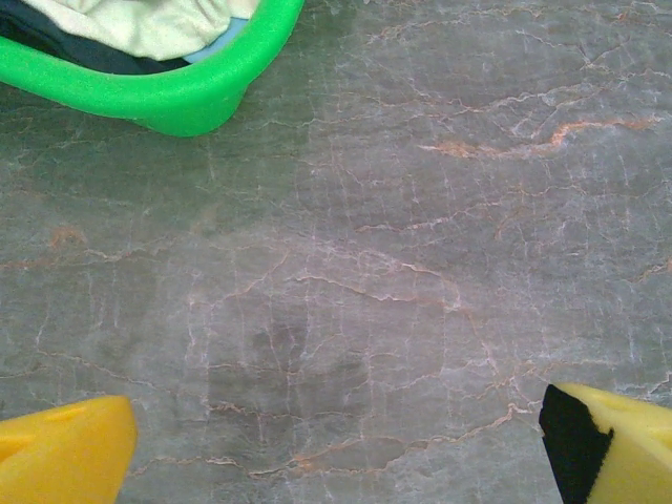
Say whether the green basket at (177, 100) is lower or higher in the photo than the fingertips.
higher
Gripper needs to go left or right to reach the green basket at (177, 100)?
left
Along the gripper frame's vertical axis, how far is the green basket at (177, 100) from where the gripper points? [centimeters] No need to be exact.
up: 6
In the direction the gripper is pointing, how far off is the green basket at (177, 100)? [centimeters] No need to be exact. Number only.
9
